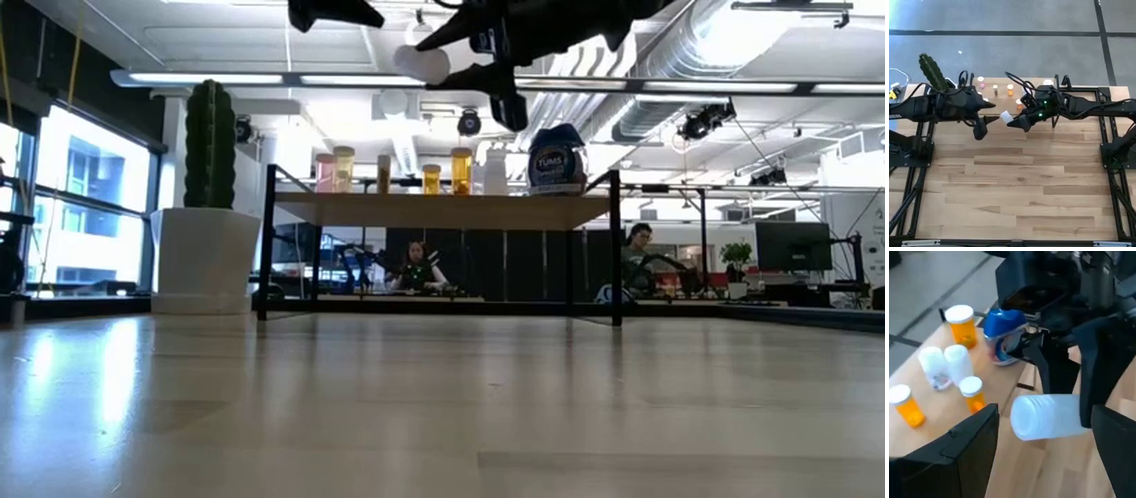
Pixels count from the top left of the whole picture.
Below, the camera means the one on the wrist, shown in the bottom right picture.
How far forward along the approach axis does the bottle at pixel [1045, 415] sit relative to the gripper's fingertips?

Estimated 5.4 cm.

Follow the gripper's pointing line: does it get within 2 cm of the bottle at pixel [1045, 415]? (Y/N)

N

